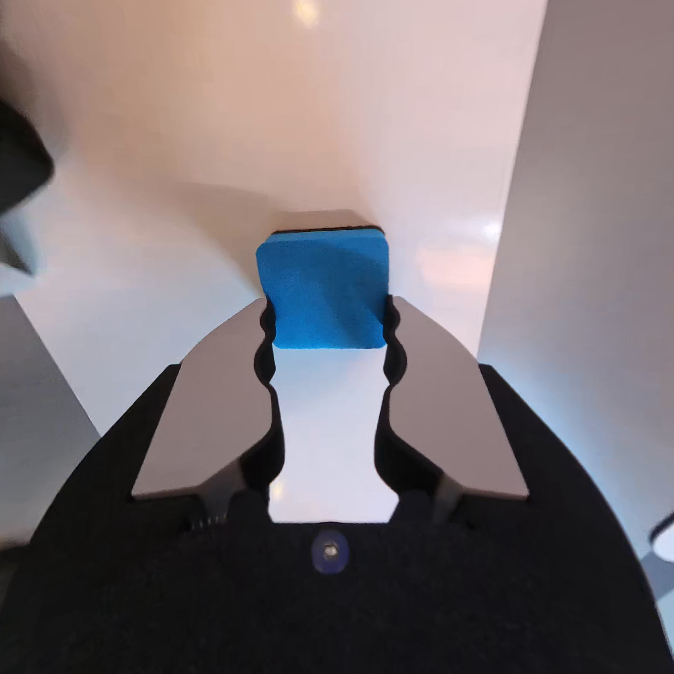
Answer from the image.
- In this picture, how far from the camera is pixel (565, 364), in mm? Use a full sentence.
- The camera is separated from pixel (565, 364) by 168 millimetres.
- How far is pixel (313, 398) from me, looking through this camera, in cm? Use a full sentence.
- The camera is separated from pixel (313, 398) by 19 centimetres.
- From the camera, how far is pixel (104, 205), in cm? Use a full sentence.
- The distance between the lens and pixel (104, 205) is 13 centimetres.
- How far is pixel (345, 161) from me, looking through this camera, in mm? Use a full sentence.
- The distance from the camera to pixel (345, 161) is 122 millimetres.
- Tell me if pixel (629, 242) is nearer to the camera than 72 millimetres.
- no
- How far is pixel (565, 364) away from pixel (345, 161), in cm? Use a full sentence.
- Measured point to point, pixel (565, 364) and pixel (345, 161) are 15 centimetres apart.
